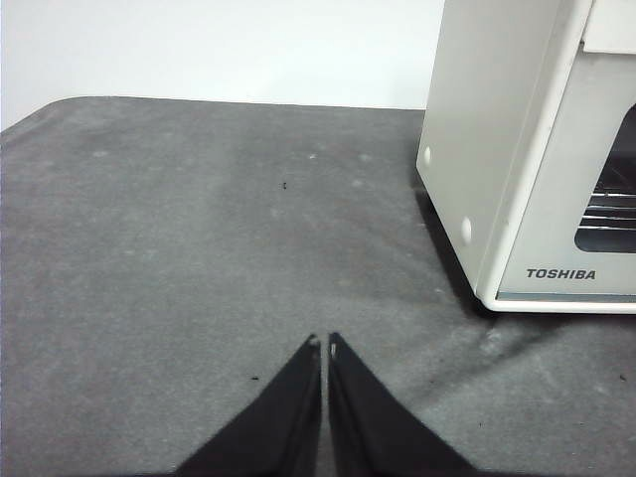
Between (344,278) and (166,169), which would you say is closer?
(344,278)

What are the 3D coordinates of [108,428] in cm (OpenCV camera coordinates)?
(-11.0, 9.7, 23.1)

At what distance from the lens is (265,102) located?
693 mm

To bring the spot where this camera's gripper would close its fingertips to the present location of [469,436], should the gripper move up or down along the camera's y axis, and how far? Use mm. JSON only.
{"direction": "down", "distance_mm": 72}

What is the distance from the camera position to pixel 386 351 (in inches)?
11.04

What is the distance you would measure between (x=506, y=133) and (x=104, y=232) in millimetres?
319

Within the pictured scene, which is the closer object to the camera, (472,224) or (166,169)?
(472,224)

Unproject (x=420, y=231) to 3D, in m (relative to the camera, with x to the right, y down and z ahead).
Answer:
(0.085, -0.007, 0.401)

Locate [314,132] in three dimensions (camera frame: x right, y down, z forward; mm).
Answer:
(-15, -142, 602)

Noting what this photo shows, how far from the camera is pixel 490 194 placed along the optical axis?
0.886ft

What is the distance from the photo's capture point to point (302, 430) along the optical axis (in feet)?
0.27

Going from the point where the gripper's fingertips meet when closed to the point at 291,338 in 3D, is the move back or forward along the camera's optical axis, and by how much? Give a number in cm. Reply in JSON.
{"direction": "forward", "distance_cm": 16.4}

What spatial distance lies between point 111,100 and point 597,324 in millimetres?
684

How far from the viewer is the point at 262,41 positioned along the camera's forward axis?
646 millimetres

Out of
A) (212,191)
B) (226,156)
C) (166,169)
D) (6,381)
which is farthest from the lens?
(226,156)

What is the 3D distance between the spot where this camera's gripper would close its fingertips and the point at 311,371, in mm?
27

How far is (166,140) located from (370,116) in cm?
28.7

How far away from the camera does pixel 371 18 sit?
633mm

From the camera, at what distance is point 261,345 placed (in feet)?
0.92

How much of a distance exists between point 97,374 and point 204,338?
0.06m

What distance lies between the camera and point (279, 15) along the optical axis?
62.8cm

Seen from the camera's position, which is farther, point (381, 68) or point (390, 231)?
point (381, 68)

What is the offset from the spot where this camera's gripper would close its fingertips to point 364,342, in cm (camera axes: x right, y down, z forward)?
(2.4, 3.6, 16.3)

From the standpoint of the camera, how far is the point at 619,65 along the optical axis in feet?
0.67

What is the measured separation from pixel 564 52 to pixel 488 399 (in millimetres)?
182

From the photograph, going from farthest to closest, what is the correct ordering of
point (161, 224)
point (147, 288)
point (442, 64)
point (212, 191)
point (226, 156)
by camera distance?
point (226, 156) > point (212, 191) > point (161, 224) > point (442, 64) > point (147, 288)

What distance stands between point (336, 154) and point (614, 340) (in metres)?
0.35
